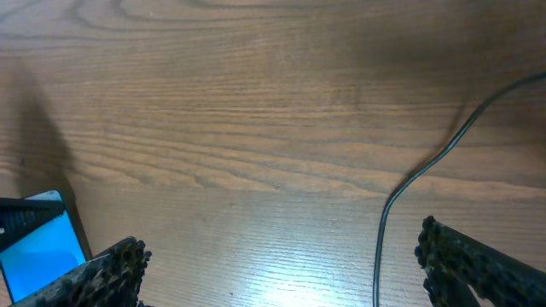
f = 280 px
Operator: From the hand camera, give the phone's vertical offset from the gripper centerline. (Unit: centimetres)
Robot: 17.9 down
